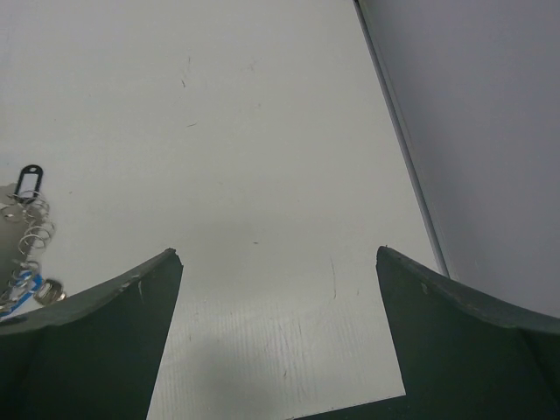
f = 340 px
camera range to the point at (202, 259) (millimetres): 370
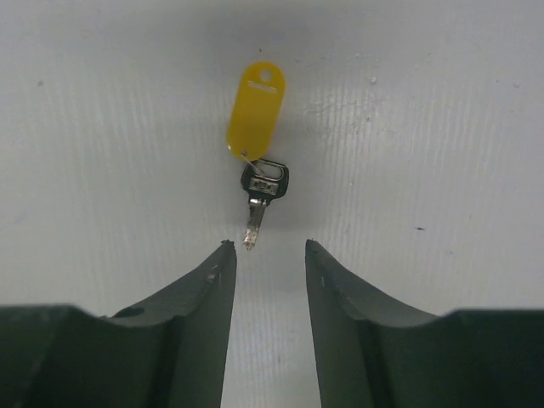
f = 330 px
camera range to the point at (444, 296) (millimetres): 196
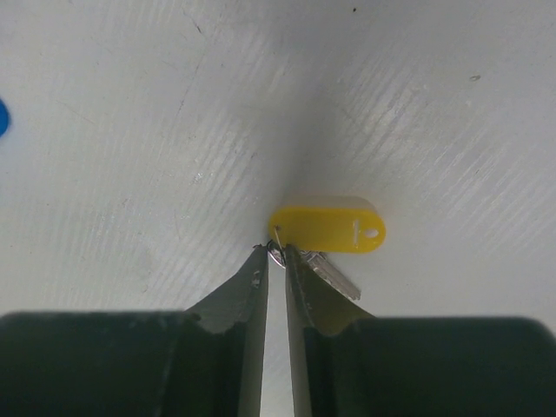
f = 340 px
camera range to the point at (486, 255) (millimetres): 149
